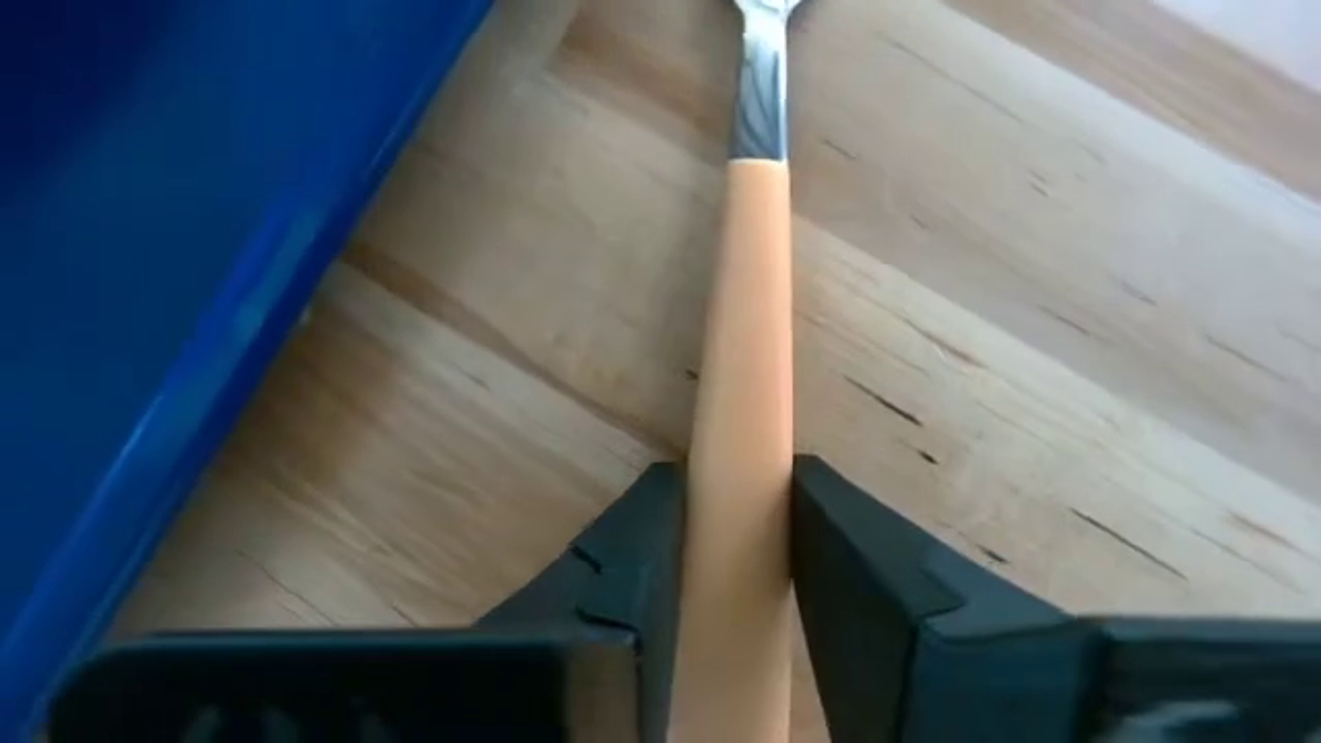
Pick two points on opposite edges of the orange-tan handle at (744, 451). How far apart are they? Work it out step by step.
Real size ~ 1.4 cm
Edge pixels: (692, 449), (791, 454)
Size in the image = sqrt((791 - 692)**2 + (454 - 449)**2) = 99 px
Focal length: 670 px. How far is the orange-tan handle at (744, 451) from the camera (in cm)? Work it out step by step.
Depth = focal length * real size / size in the image = 670 * 1.4 / 99 = 9.5 cm
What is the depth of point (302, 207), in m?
0.091
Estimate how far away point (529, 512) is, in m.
0.111
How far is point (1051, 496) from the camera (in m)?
0.107
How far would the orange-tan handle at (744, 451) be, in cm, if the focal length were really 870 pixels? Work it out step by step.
Depth = focal length * real size / size in the image = 870 * 1.4 / 99 = 12.3 cm
